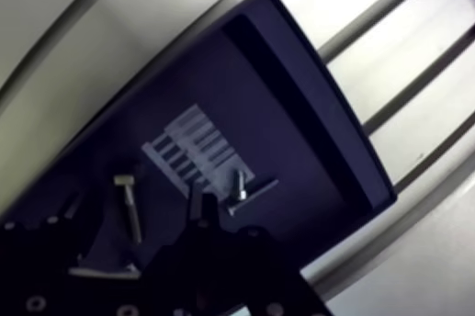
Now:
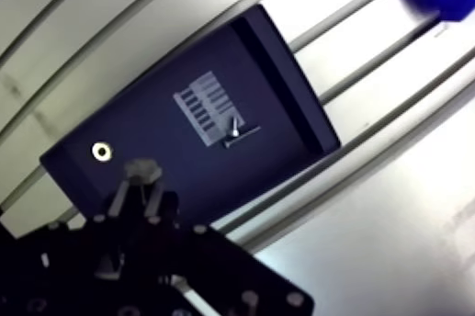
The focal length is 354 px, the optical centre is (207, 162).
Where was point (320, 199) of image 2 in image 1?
[359, 258]
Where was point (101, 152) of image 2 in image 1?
hidden
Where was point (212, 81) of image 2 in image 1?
[200, 119]
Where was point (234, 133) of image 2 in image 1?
[241, 195]
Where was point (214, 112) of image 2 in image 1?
[207, 166]
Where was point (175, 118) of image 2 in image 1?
[150, 178]
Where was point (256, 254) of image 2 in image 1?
out of view
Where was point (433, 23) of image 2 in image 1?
out of view
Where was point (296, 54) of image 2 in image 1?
[326, 65]
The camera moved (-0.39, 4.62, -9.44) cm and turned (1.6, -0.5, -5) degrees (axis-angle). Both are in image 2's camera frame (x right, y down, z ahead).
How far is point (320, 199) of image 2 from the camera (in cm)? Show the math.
Match in image 1: (359, 258)
Lens distortion: too large to triangulate
Depth ≈ 30.9 cm
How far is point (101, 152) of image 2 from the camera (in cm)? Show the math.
Match in image 1: hidden, so can't triangulate
Depth ≈ 28.8 cm
